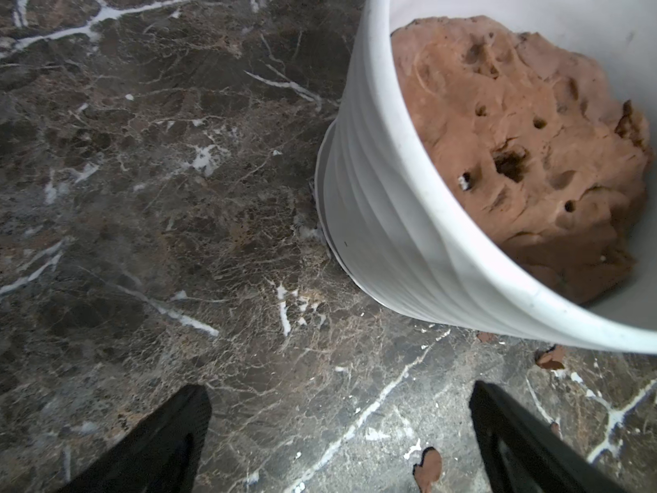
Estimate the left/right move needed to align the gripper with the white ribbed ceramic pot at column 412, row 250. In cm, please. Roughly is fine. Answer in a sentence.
The lateral offset of the white ribbed ceramic pot at column 412, row 250 from the gripper fingertips is 3 centimetres right.

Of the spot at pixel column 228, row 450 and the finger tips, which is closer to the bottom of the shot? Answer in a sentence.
The spot at pixel column 228, row 450 is nearer the bottom of the shot than the finger tips.

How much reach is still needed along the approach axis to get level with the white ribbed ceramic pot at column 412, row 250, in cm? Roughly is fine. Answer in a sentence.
The approach-axis offset between the TCP and the white ribbed ceramic pot at column 412, row 250 is 3 centimetres.

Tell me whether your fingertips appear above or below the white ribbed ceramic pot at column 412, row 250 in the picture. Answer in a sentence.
The fingertips appear below the white ribbed ceramic pot at column 412, row 250 in the picture.

